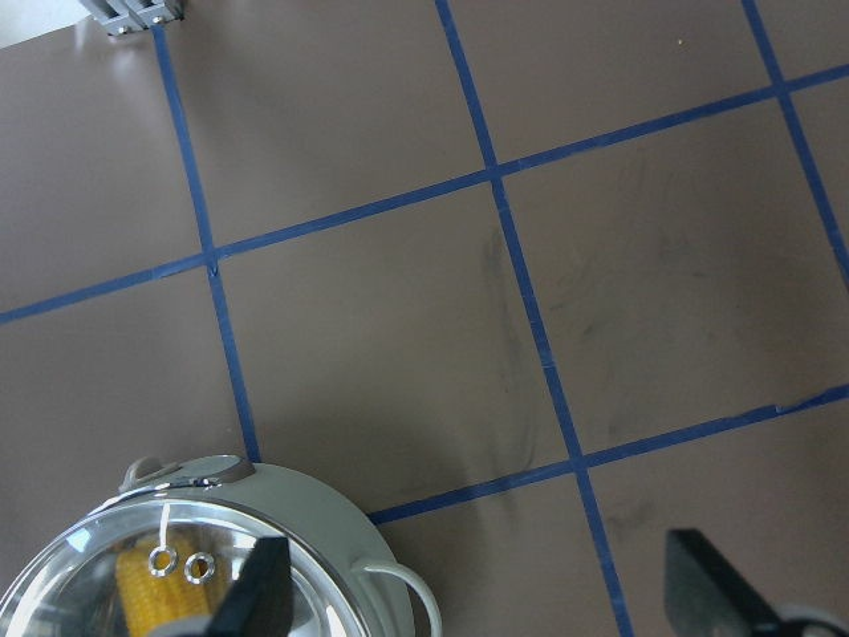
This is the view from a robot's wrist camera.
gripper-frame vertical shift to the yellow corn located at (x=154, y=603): 15.0cm down
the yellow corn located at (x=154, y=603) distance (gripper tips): 33.4cm
